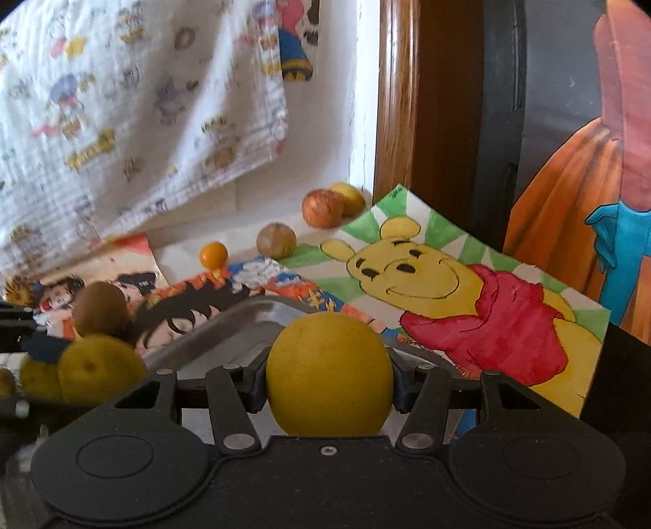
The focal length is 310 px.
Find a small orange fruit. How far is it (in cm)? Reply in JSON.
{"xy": [212, 252], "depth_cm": 33.1}
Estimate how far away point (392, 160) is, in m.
0.454
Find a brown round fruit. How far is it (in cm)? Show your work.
Position in the image: (276, 240)
Edges: (258, 235), (296, 246)
Span in the image = sqrt((296 - 258)^2 + (246 - 235)^2) = 40 px
Physical span ≈ 4.9 cm
Distance = focal length * physical span / span in the image = 310 * 4.9 / 40 = 38.0 cm
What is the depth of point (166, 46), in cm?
25.0
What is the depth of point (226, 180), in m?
0.389
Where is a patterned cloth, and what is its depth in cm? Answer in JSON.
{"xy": [121, 121], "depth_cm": 26.2}
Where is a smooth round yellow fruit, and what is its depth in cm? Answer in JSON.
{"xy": [329, 372], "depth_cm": 9.6}
